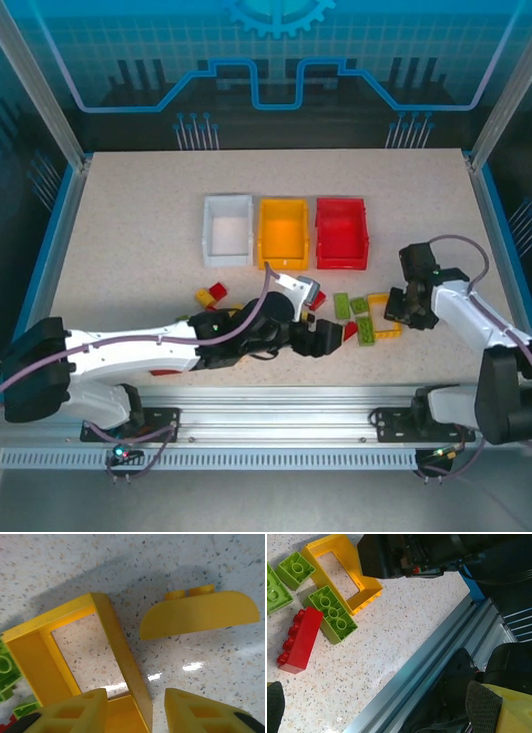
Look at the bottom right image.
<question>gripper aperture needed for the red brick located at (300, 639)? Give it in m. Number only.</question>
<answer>0.028</answer>
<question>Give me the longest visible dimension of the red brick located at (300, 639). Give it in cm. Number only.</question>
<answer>6.9</answer>
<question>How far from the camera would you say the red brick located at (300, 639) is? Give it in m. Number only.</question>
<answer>0.227</answer>
